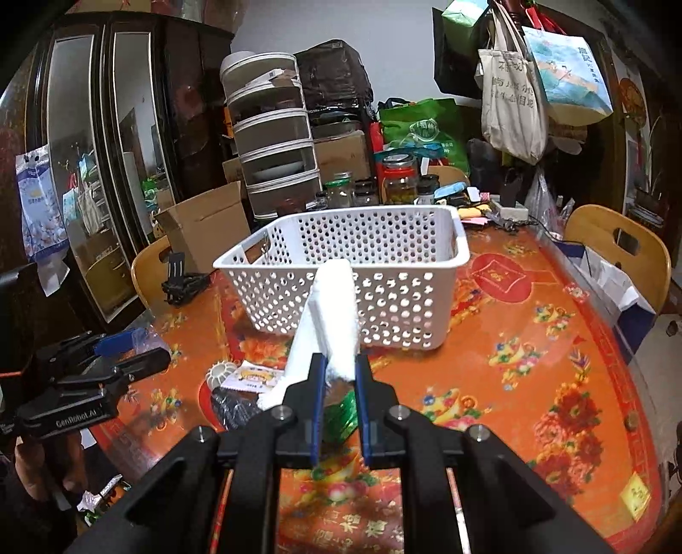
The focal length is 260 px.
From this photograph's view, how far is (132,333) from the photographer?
18.7cm

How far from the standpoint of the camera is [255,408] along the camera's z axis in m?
0.22

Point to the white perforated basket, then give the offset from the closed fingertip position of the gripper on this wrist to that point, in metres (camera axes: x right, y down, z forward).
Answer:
(383, 284), offset (0.042, -0.044, 0.111)

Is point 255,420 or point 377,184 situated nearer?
point 255,420

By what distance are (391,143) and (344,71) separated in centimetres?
40.6

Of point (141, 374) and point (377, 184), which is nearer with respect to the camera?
point (141, 374)

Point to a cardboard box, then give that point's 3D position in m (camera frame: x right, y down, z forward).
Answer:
[205, 230], at (-0.331, -0.156, 0.585)

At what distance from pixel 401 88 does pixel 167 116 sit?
1185mm

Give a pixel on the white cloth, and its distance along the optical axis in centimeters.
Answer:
[328,315], 13.0 centimeters

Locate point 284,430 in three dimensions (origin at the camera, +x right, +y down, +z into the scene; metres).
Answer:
(-0.016, 0.041, 0.069)

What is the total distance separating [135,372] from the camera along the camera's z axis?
5.49 inches

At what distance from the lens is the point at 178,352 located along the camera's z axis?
372 millimetres

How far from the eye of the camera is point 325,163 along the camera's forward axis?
1.05 metres

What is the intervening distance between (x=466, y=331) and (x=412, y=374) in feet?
0.33

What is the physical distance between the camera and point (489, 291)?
366 millimetres

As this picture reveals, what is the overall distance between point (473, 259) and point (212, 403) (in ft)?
1.60

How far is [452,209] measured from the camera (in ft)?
1.13

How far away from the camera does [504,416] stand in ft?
0.65

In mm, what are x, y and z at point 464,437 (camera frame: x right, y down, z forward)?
(38, 43, 63)

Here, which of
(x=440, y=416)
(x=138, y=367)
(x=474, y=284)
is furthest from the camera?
(x=474, y=284)
